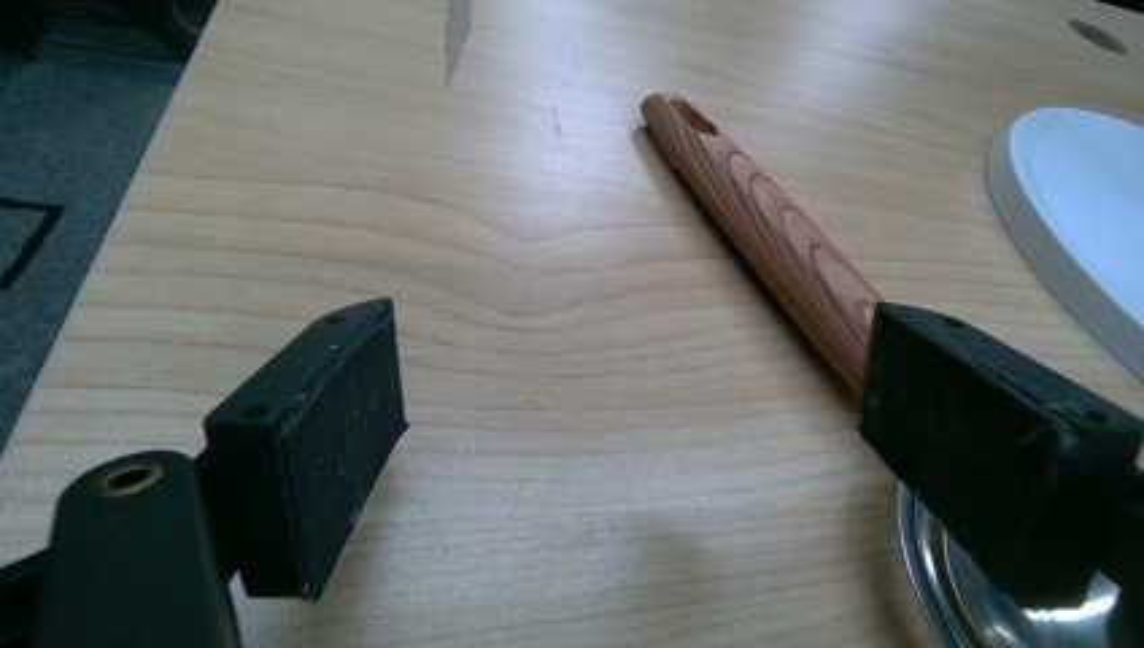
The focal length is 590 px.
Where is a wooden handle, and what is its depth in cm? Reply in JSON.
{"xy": [826, 298], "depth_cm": 14.5}
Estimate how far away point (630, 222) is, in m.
0.17
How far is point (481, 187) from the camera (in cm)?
16.1
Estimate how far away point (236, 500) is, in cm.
6.3
